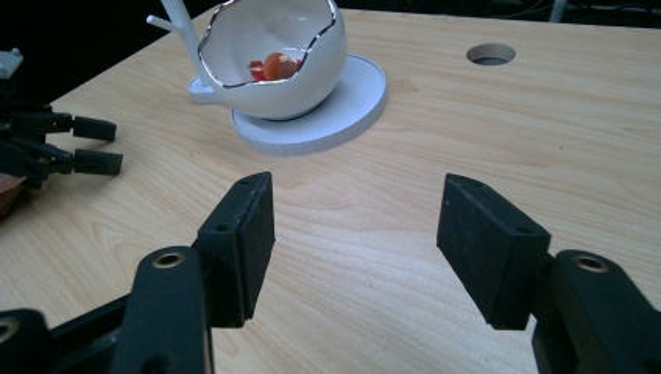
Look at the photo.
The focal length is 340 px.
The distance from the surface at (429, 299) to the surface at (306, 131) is 18.2 centimeters.
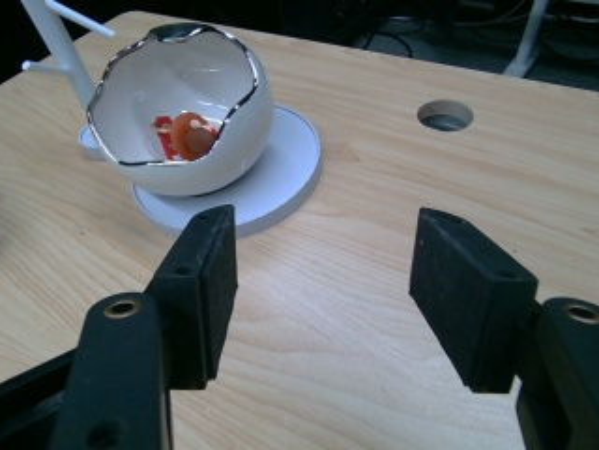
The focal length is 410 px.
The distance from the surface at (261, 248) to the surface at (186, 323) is 23.0 centimeters.
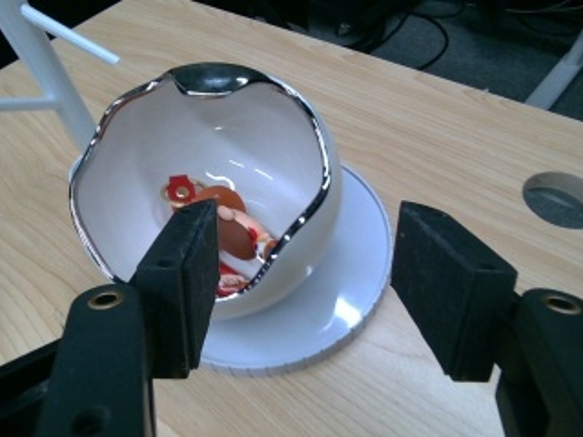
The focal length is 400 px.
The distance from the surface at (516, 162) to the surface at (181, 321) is 29.5 centimeters.
